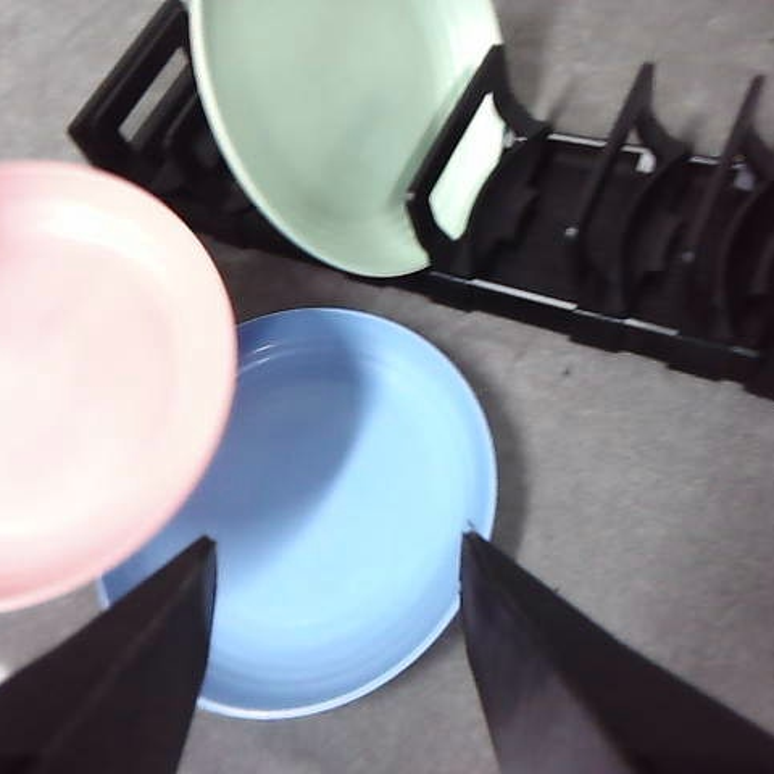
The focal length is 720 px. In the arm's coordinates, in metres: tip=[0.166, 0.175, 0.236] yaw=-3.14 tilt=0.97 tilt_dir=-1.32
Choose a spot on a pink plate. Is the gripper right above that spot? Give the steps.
Pink plate: pixel (15, 378)
Where the gripper would land: (509, 723)
Offset right in the image ≈ -0.184 m
Offset up in the image ≈ 0.131 m
Image right, in the arm's axes = (cos(yaw), sin(yaw)) = (cos(-3.14), sin(-3.14)) = (-1.000, -0.002)
Image up, in the arm's axes = (-sin(yaw), cos(yaw)) = (0.002, -1.000)
Move = offset right × image right + offset up × image up = -0.184 × (-1.000, -0.002) + 0.131 × (0.002, -1.000) = (0.184, -0.131) m
Target = tip + move = (0.166, 0.175) + (0.184, -0.131) = (0.350, 0.044) m
Distance to move = √(0.184² + (-0.131)²) = 0.226 m
Lined up (within 0.02 m)? 0.226 ≥ 0.02, so no
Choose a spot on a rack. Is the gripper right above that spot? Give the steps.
Rack: pixel (644, 274)
Where the gripper would land: (509, 723)
Offset right in the image ≈ 0.090 m
Offset up in the image ≈ 0.194 m
Image right, in the arm's axes = (cos(yaw), sin(yaw)) = (cos(-3.14), sin(-3.14)) = (-1.000, -0.002)
Image up, in the arm's axes = (-sin(yaw), cos(yaw)) = (0.002, -1.000)
Move = offset right × image right + offset up × image up = 0.090 × (-1.000, -0.002) + 0.194 × (0.002, -1.000) = (-0.090, -0.194) m
Target = tip + move = (0.166, 0.175) + (-0.090, -0.194) = (0.076, -0.019) m
Distance to move = √((-0.090)² + (-0.194)²) = 0.214 m
Lined up (within 0.02 m)? 0.214 ≥ 0.02, so no
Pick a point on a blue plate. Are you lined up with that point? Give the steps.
Blue plate: pixel (337, 499)
Where the gripper would land: (509, 723)
Offset right in the image ≈ -0.069 m
Offset up in the image ≈ 0.100 m
Image right, in the arm's axes = (cos(yaw), sin(yaw)) = (cos(-3.14), sin(-3.14)) = (-1.000, -0.002)
Image up, in the arm's axes = (-sin(yaw), cos(yaw)) = (0.002, -1.000)
Move = offset right × image right + offset up × image up = -0.069 × (-1.000, -0.002) + 0.100 × (0.002, -1.000) = (0.069, -0.100) m
Target = tip + move = (0.166, 0.175) + (0.069, -0.100) = (0.235, 0.075) m
Distance to move = √(0.069² + (-0.100)²) = 0.121 m
Lined up (within 0.02 m)? 0.121 ≥ 0.02, so no
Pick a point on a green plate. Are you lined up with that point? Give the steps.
Green plate: pixel (331, 123)
Where the gripper would land: (509, 723)
Offset right in the image ≈ -0.044 m
Offset up in the image ≈ 0.266 m
Image right, in the arm's axes = (cos(yaw), sin(yaw)) = (cos(-3.14), sin(-3.14)) = (-1.000, -0.002)
Image up, in the arm's axes = (-sin(yaw), cos(yaw)) = (0.002, -1.000)
Move = offset right × image right + offset up × image up = -0.044 × (-1.000, -0.002) + 0.266 × (0.002, -1.000) = (0.045, -0.266) m
Target = tip + move = (0.166, 0.175) + (0.045, -0.266) = (0.211, -0.091) m
Distance to move = √(0.045² + (-0.266)²) = 0.270 m
Lined up (within 0.02 m)? 0.270 ≥ 0.02, so no
